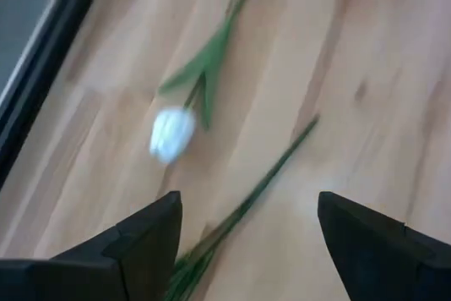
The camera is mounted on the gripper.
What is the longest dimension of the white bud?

Along its longest axis, the white bud measures 47 mm.

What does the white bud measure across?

The white bud is roughly 32 mm across.

